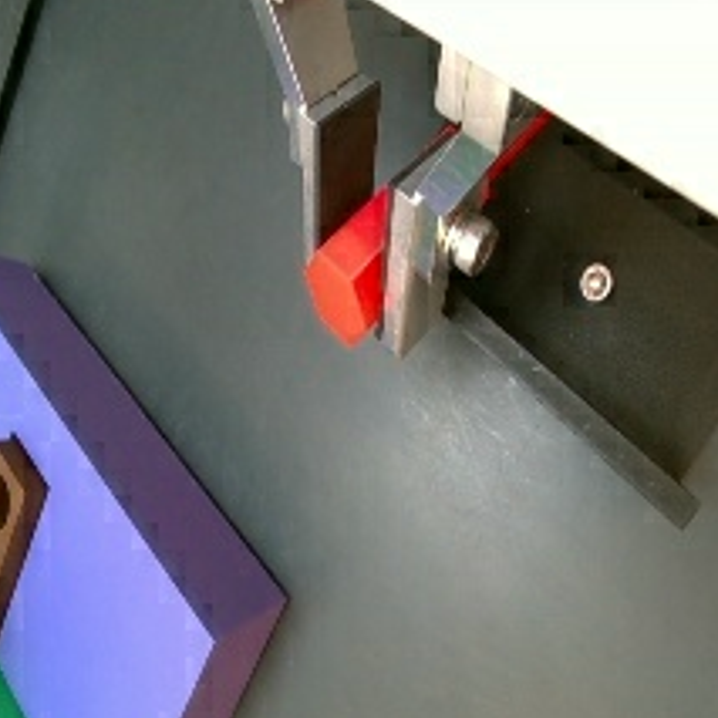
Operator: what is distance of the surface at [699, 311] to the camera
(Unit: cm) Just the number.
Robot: 16.8
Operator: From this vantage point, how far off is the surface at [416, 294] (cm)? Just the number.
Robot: 14.0
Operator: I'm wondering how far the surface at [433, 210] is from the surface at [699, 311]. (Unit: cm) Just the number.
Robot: 10.4
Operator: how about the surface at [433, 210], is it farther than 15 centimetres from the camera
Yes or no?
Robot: no
